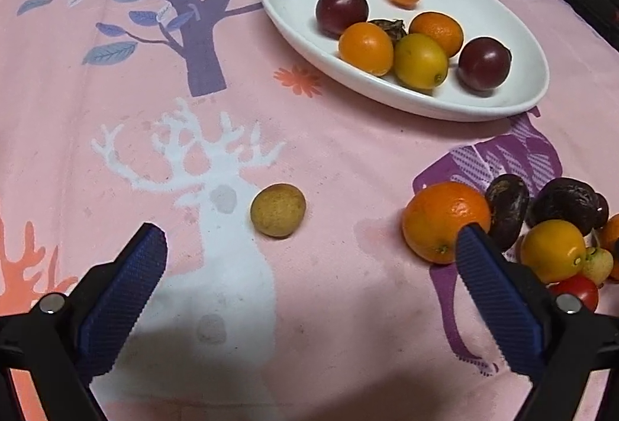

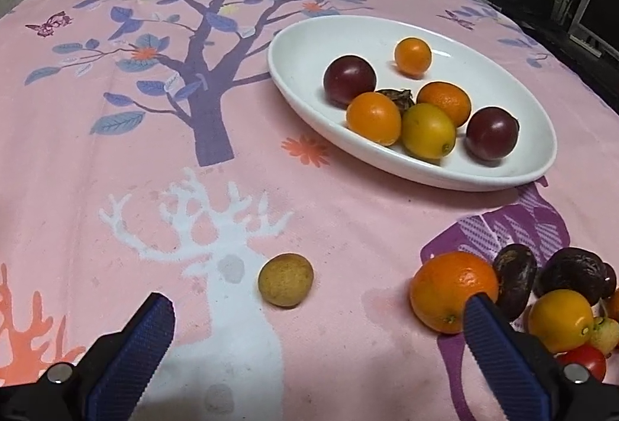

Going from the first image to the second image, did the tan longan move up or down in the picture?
down
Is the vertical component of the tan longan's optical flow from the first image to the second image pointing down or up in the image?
down
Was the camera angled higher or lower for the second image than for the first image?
higher
